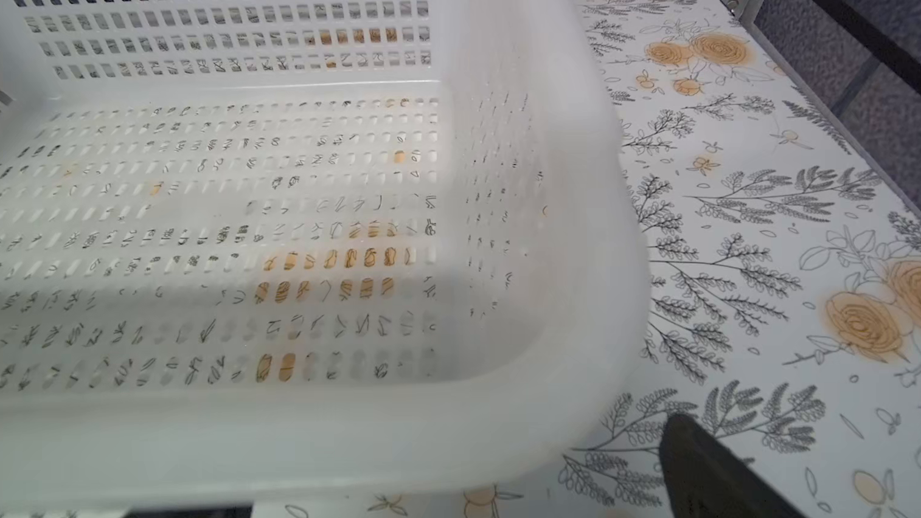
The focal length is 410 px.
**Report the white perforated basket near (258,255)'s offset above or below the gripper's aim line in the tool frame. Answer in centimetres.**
You'd move 2.3 centimetres down.

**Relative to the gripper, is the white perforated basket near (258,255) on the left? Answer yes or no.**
Yes.

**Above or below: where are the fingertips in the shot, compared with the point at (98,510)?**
The fingertips appear above the point at (98,510) in the shot.

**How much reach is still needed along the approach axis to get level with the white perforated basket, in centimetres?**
About 10.8 centimetres, forward only.

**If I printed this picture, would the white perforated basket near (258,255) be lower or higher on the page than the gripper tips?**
The white perforated basket near (258,255) is higher in the picture.

